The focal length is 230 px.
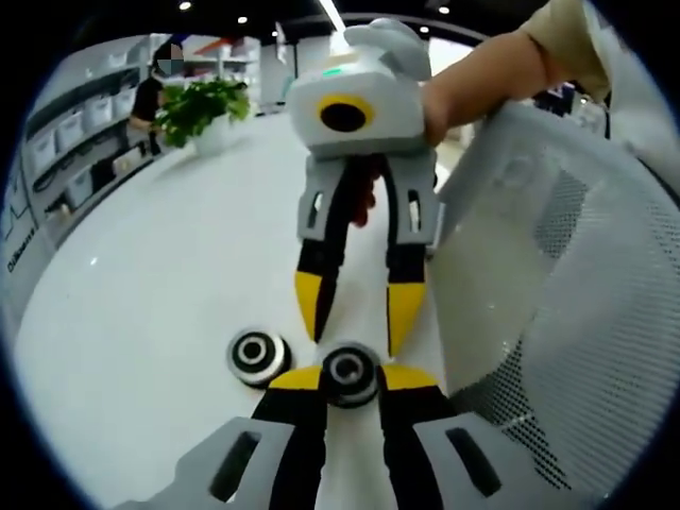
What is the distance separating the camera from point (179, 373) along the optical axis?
12.8 centimetres

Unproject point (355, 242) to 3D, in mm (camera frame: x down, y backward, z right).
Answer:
(-20, -242, 8)

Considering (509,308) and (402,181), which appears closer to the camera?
(402,181)

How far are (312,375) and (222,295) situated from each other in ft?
0.458

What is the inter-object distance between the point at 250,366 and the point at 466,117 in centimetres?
28.6

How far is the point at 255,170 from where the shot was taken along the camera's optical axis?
428 mm

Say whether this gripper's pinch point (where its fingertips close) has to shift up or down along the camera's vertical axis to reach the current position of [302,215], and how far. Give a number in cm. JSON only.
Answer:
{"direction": "up", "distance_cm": 9.1}

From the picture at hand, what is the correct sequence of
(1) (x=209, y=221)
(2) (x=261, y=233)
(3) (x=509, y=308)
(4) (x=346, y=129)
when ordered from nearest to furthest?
(4) (x=346, y=129), (3) (x=509, y=308), (2) (x=261, y=233), (1) (x=209, y=221)

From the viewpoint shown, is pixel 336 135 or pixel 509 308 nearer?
pixel 336 135

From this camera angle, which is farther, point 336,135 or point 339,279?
point 339,279

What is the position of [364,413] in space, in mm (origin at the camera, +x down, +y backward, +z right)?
(97, -120, 11)

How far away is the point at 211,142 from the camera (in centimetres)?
56.3

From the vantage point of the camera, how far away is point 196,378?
12.8cm

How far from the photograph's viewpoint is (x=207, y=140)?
1.805 feet

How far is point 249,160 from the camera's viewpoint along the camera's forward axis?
19.19 inches

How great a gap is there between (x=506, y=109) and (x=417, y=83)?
146mm

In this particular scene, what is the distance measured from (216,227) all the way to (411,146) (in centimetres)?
26.7

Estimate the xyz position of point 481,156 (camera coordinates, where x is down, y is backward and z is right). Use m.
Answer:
(-0.113, -0.194, 0.143)

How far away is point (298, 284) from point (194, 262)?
0.162 metres

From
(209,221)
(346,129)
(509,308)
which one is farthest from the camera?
(209,221)

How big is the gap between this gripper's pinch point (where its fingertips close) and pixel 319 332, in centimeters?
4.6

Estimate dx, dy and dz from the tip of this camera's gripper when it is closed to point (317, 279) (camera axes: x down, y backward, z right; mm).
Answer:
(-47, -27, -23)

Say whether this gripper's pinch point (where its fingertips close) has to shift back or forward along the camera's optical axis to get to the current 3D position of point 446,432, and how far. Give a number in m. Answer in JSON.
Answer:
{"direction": "back", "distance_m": 0.065}

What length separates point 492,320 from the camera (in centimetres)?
17.1

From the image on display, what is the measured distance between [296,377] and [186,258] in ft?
0.748

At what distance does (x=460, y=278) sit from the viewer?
21.5 cm

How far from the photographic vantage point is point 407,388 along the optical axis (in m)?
0.080
